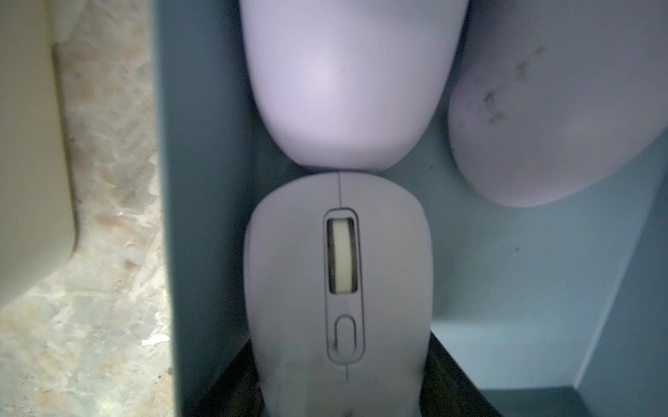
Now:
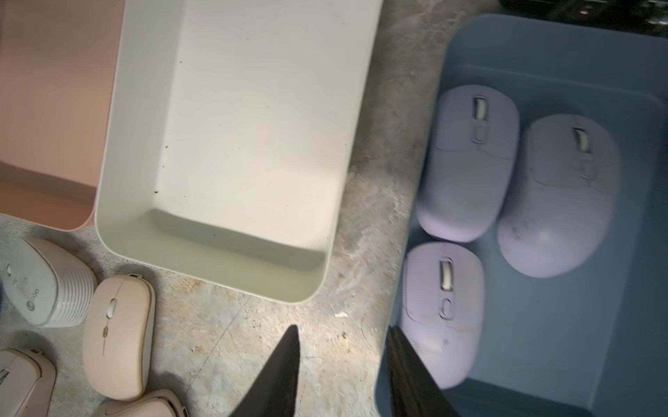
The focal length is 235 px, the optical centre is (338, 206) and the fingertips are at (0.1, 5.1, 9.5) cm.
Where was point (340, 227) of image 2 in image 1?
[92, 154]
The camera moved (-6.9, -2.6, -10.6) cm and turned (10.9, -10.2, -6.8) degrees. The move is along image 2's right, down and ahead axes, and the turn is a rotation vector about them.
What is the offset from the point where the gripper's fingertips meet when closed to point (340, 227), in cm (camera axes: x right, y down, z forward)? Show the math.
Match in image 1: (92, 154)
Lens distortion: small
Corrected for the turn = (92, 154) rotated by (-10.9, 10.2, 6.8) degrees = (176, 182)
Parallax in x = 176 - 340 = -164 px
Pixels from centre = 176 - 338 = -162 px
Depth = (focal length · move right - pixels from centre · move ahead) / parallax = (235 · (-6.9) - (-162) · (-10.6)) / (-164) = (-1621.5 - 1717.2) / (-164) = -3338.7 / (-164) = 20.4 cm
Right of the camera = (x - centre x) · depth / focal length = (340 - 338) · 20.4 / 235 = 0.2 cm
Down from the camera = (y - centre y) · depth / focal length = (227 - 206) · 20.4 / 235 = 1.8 cm
Offset = (right, down, depth) - fingertips = (0.2, 1.8, 20.4) - (0.1, 5.1, 9.5) = (0.1, -3.3, 10.9) cm
Would closing now pinch that exact spot? no
